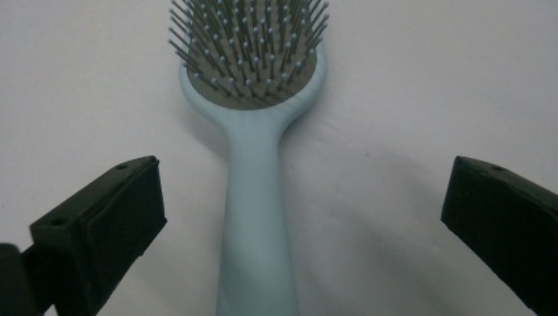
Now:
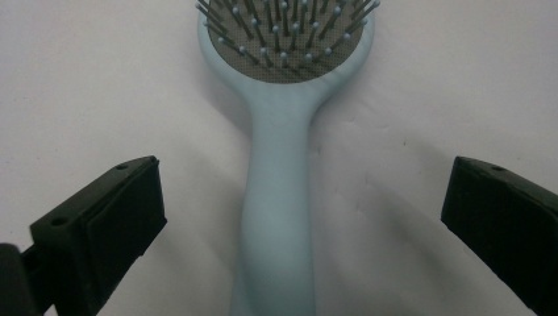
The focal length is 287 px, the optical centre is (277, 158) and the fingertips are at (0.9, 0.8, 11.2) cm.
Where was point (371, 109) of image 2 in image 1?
[335, 129]
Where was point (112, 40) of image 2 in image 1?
[105, 92]
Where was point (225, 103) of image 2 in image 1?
[207, 136]
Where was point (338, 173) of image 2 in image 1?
[311, 185]
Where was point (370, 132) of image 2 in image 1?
[336, 148]
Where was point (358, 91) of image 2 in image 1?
[321, 115]
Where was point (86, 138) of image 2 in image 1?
[78, 176]
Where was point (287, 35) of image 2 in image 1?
[252, 70]
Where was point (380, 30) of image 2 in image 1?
[334, 66]
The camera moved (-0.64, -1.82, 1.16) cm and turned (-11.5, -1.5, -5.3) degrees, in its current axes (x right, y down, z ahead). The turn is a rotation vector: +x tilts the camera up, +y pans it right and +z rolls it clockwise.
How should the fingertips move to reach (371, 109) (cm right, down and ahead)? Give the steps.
Same point in image 1: (335, 129)
Lens distortion: small
With the camera's turn undone = (335, 129) rotated by (11.5, 1.5, 5.3) degrees = (351, 75)
Parallax in y = 75 - 109 = -34 px
Pixels from centre = 75 - 158 = -83 px
Depth = (focal length * move down - pixels from centre * move ahead) / parallax = (287 * (-1.82) - (-83) * 1.16) / (-34) = (-522.34 - (-96.28)) / (-34) = -426.06 / (-34) = 12.5 cm
Right of the camera = (x - centre x) * depth / focal length = (371 - 277) * 12.5 / 287 = 4.1 cm
Down from the camera = (y - centre y) * depth / focal length = (109 - 158) * 12.5 / 287 = -2.1 cm
From the fingertips = (right, down, depth) - fingertips = (4.1, -2.1, 12.5) - (0.9, 0.8, 11.2) = (3.2, -2.9, 1.3) cm
Would the fingertips close on that exact spot? no
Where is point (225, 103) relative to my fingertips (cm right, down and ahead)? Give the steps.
Same point in image 1: (207, 136)
Lens distortion: small
With the camera's turn undone = (207, 136) rotated by (11.5, 1.5, 5.3) degrees = (218, 70)
Parallax in y = 70 - 103 = -33 px
Pixels from centre = 70 - 158 = -88 px
Depth = (focal length * move down - pixels from centre * move ahead) / parallax = (287 * (-1.82) - (-88) * 1.16) / (-33) = (-522.34 - (-102.08)) / (-33) = -420.26 / (-33) = 12.7 cm
Right of the camera = (x - centre x) * depth / focal length = (225 - 277) * 12.7 / 287 = -2.3 cm
Down from the camera = (y - centre y) * depth / focal length = (103 - 158) * 12.7 / 287 = -2.4 cm
From the fingertips = (right, down, depth) - fingertips = (-2.3, -2.4, 12.7) - (0.9, 0.8, 11.2) = (-3.2, -3.2, 1.5) cm
Would the fingertips close on that exact spot? no
